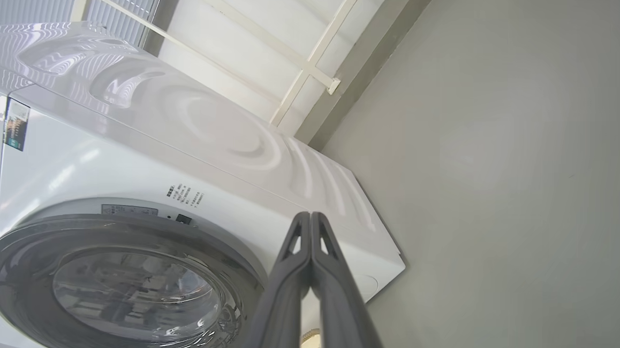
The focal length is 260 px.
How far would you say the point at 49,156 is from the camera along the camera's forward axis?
1.000 feet

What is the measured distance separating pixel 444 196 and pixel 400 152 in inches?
7.92

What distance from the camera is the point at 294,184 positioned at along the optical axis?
1.657ft

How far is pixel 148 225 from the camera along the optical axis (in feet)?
1.106

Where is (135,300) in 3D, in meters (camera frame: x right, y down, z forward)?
(-0.368, 0.268, 0.531)

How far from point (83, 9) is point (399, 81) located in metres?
1.090

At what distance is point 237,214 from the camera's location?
1.266 ft

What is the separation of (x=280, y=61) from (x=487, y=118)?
2.680 ft

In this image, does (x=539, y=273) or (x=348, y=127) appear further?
(x=348, y=127)

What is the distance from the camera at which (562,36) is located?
1.435 ft

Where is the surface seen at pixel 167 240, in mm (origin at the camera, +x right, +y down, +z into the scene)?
(-193, 90, 348)

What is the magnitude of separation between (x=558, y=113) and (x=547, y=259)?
0.224m

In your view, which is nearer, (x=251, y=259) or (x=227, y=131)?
(x=251, y=259)

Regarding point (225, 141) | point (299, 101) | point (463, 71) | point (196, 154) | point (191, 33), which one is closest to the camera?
point (196, 154)

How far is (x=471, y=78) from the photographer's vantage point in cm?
58.7

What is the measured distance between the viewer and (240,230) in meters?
0.402

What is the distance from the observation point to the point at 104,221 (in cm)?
32.4

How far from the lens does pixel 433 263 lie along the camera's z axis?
1.576ft

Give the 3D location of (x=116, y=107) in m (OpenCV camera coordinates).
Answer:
(-0.281, -0.097, 0.368)

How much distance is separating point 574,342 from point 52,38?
83.9 cm

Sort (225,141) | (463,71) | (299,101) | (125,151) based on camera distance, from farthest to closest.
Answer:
1. (299,101)
2. (463,71)
3. (225,141)
4. (125,151)

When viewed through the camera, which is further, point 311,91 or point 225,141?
point 311,91
